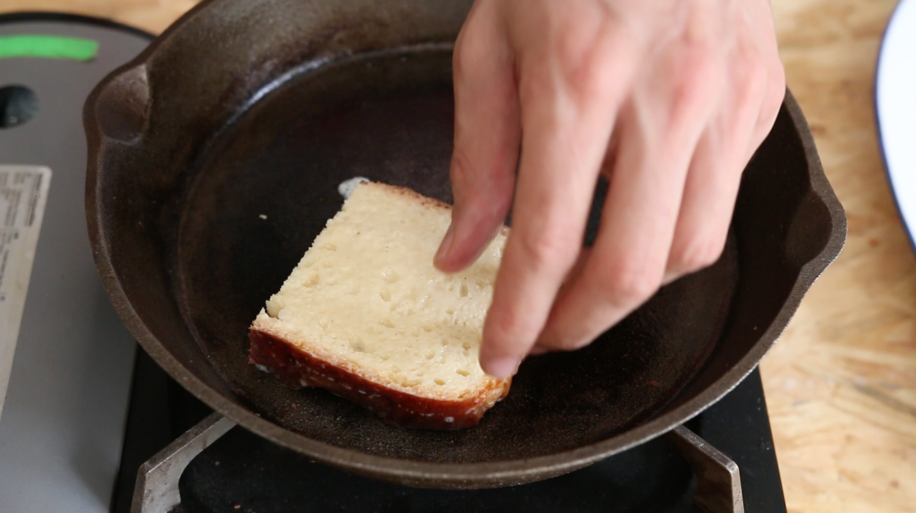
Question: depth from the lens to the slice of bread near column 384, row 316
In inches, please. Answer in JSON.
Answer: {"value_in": 12.7}

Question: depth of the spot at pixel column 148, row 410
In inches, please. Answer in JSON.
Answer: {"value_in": 12.9}

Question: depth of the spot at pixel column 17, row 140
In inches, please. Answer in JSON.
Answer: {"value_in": 15.8}

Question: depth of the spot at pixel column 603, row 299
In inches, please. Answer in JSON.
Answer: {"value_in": 9.2}

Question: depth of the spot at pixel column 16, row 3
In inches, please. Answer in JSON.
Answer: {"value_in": 17.9}

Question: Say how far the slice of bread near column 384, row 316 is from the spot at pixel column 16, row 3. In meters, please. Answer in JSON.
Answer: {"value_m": 0.267}

